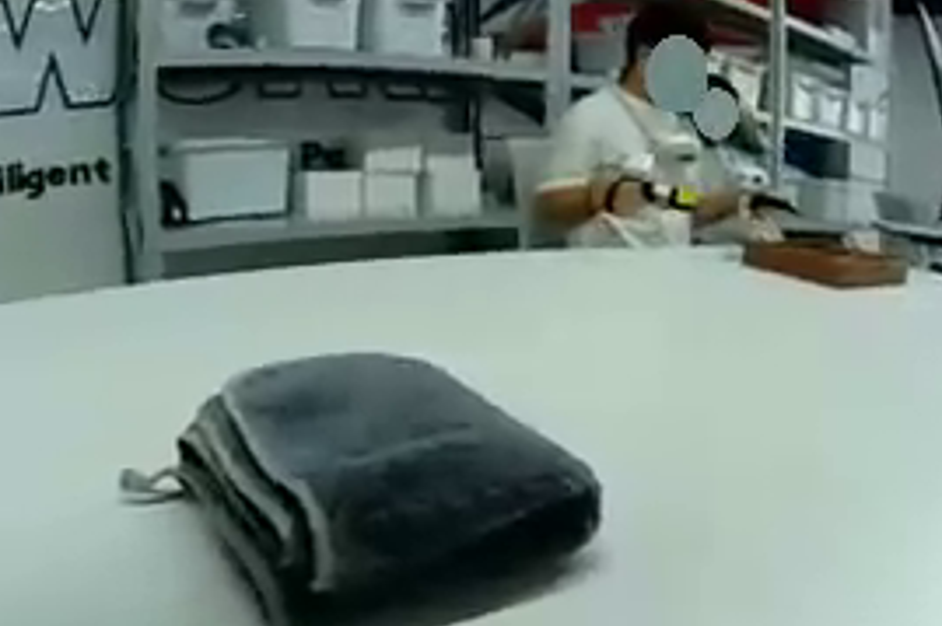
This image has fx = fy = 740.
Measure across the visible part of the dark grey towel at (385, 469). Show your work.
Physical size: about 16.4 cm
Edge pixels: (212, 521), (531, 427)
Size in the image = sqrt((531 - 212)^2 + (521 - 427)^2) = 333 px
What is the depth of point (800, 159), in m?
3.941
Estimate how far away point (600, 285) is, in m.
1.088
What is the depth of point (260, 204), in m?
2.475
